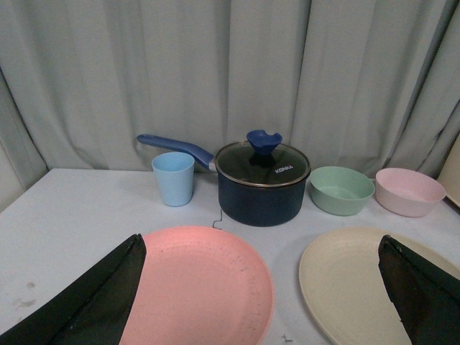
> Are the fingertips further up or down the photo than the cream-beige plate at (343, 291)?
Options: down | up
up
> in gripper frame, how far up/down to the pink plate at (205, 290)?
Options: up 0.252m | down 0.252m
down 0.252m
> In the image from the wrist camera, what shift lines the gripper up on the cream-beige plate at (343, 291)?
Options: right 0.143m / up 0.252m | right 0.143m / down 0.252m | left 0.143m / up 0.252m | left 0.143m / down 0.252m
right 0.143m / down 0.252m
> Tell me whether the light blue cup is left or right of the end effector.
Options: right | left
left
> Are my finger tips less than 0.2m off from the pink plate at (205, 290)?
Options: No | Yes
No
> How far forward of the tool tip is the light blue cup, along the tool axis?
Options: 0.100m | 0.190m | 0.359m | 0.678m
0.359m
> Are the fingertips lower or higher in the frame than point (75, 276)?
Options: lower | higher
higher
